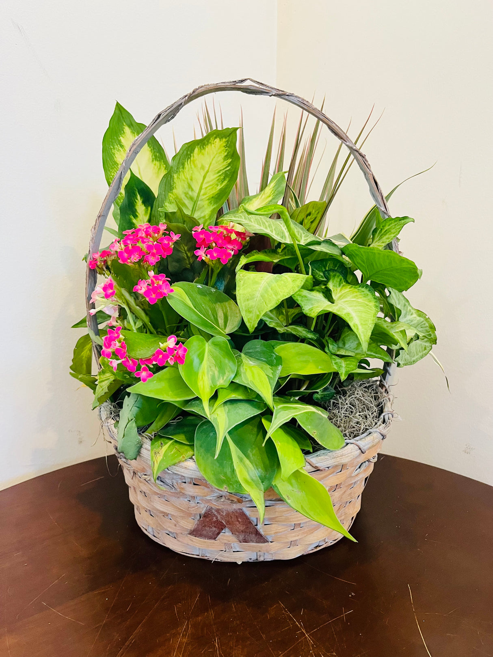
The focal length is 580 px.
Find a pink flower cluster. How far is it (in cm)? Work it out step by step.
Location: (138, 247)
Opposite edges: (89, 261), (180, 235)
Apparent size = sqrt((180 - 89)^2 + (261 - 235)^2) = 95 px
Physical size: about 8.4 cm
Depth = focal length * physical size / apparent size = 580 * 8.4 / 95 = 51.3 cm
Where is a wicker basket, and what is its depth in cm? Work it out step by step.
Location: (184, 483)
Opposite edges: (221, 82), (244, 559)
Apparent size = sqrt((244 - 221)^2 + (559 - 82)^2) = 478 px
Physical size: about 45.3 cm
Depth = focal length * physical size / apparent size = 580 * 45.3 / 478 = 55.0 cm
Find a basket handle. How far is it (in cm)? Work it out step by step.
Location: (167, 117)
Opposite edges: (91, 231), (325, 115)
Apparent size = sqrt((325 - 91)^2 + (231 - 115)^2) = 261 px
Physical size: about 25.6 cm
Depth = focal length * physical size / apparent size = 580 * 25.6 / 261 = 56.9 cm
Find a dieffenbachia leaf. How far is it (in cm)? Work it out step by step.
Location: (120, 147)
Opposite edges: (111, 117), (156, 193)
Apparent size = sqrt((156 - 111)^2 + (193 - 117)^2) = 88 px
Physical size: about 9.5 cm
Depth = focal length * physical size / apparent size = 580 * 9.5 / 88 = 62.6 cm
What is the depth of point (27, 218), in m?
0.77
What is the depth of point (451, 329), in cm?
85.4
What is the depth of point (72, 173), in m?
0.80
